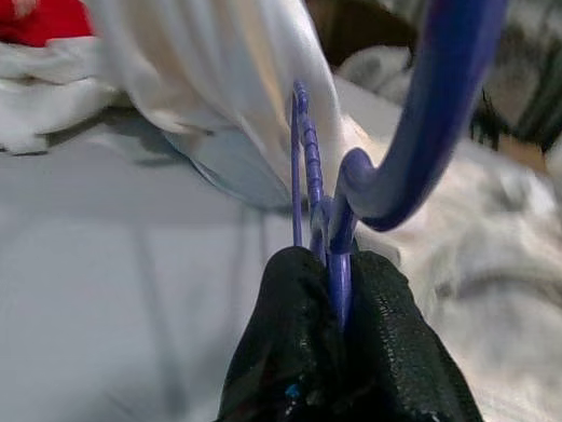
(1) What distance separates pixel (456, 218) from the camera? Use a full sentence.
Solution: The distance from the camera to pixel (456, 218) is 14.7 inches.
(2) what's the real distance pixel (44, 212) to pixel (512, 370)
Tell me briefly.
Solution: Straight-line distance, pixel (44, 212) to pixel (512, 370): 10.5 inches.
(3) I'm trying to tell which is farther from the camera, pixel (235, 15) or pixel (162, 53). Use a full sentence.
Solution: Between pixel (162, 53) and pixel (235, 15), the one that lies farther from the camera is pixel (162, 53).
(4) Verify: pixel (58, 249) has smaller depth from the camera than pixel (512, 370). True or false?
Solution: false
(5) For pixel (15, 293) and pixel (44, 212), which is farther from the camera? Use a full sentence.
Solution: When pixel (15, 293) and pixel (44, 212) are compared by camera distance, the farther is pixel (44, 212).
